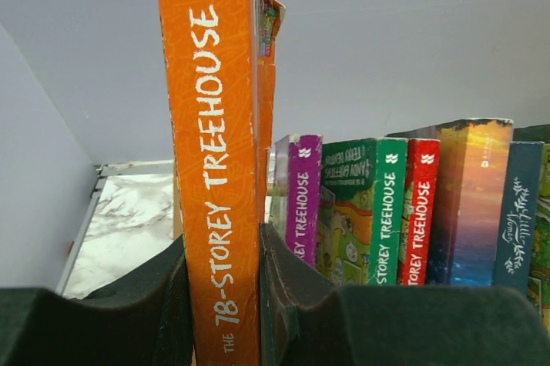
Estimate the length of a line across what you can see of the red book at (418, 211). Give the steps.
True size ≈ 1.8 cm
Edges: (403, 210), (431, 213)
Size in the image = √((431 − 403)² + (213 − 210)²) = 28 px
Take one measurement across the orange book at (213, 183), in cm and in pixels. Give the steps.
True size ≈ 2.2 cm
Edges: (178, 185), (256, 182)
Size in the image = √((256 − 178)² + (185 − 182)²) = 78 px
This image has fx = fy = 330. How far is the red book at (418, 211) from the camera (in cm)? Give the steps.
Distance = focal length × true size / size in the image = 330 × 1.8 / 28 = 21.2 cm
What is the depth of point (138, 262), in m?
0.47
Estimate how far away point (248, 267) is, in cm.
10.1
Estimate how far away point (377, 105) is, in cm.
49.9
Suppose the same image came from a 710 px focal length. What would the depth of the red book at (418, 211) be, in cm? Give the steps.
Distance = focal length × true size / size in the image = 710 × 1.8 / 28 = 45.6 cm
